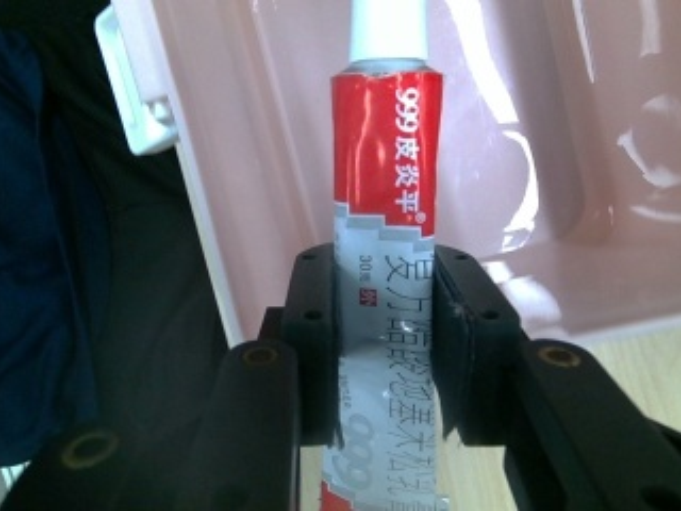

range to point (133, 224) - 13.1 inches
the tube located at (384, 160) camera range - 3.5 inches
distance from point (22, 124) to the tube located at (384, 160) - 12.6 inches
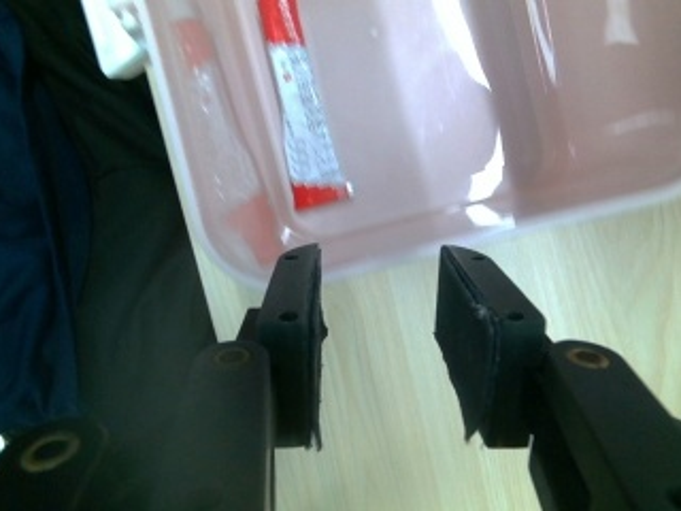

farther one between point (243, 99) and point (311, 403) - Point (243, 99)
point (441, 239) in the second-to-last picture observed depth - 9.7 inches
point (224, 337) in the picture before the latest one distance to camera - 13.0 inches
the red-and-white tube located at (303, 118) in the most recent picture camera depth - 9.6 inches
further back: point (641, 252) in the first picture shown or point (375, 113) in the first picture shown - Point (641, 252) in the first picture shown
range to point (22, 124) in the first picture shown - 12.1 inches
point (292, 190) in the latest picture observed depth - 10.2 inches
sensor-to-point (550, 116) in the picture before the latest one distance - 9.1 inches
